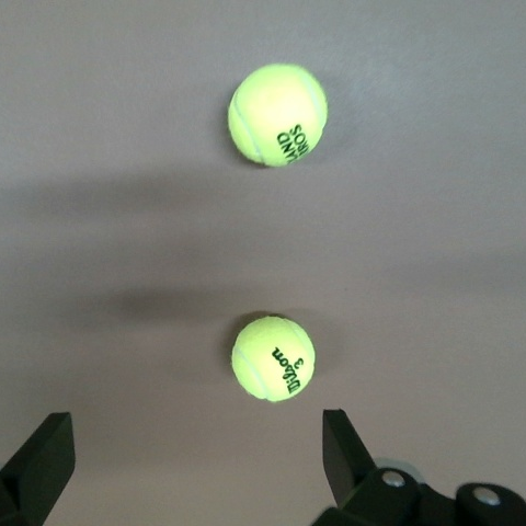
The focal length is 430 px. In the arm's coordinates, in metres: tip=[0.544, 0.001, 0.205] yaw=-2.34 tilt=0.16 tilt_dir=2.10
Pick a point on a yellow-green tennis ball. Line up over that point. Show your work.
Yellow-green tennis ball: pixel (278, 110)
Going straight down, the gripper lands at: (221, 269)
Offset right in the image ≈ 0.042 m
Offset up in the image ≈ 0.124 m
Image right, in the arm's axes = (cos(yaw), sin(yaw)) = (cos(-2.34), sin(-2.34)) = (-0.696, -0.718)
Image up, in the arm's axes = (-sin(yaw), cos(yaw)) = (0.718, -0.696)
Move = offset right · image right + offset up · image up = 0.042 · (-0.696, -0.718) + 0.124 · (0.718, -0.696) = (0.060, -0.116) m
New position = tip + move = (0.544, 0.001) + (0.060, -0.116) = (0.604, -0.115) m
Length of the move = √(0.060² + (-0.116)²) = 0.131 m
Lined up to begin with (within 0.02 m)? 0.131 ≥ 0.02, so no
